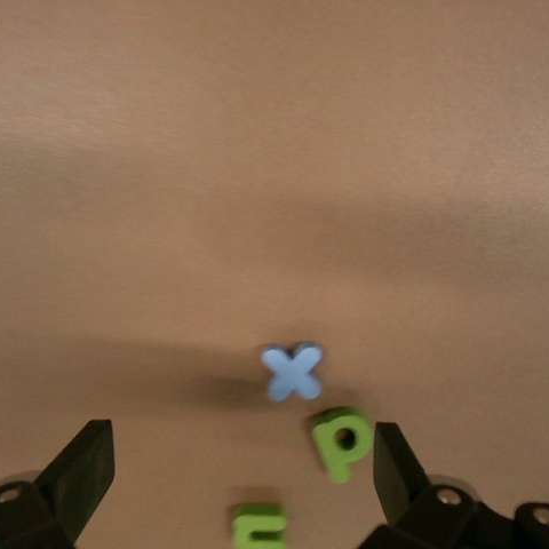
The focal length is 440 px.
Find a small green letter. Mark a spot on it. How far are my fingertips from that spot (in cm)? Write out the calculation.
Where the fingertips would meet: pixel (243, 447), depth ~ 16.4 cm
Small green letter: pixel (259, 525), depth ~ 20.8 cm
Forward = object depth - fingertip depth = 20.8 - 16.4 = 4.4 cm
Right of the fingertips ~ 0.5 cm
Down from the fingertips ~ 5.4 cm
Distance = sqrt(forward**2 + right**2 + down**2) = sqrt(4.4**2 + 0.5**2 + 5.4**2) = 7.0 cm
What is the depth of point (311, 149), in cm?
17.6
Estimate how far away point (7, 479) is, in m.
0.21
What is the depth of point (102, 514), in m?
0.21
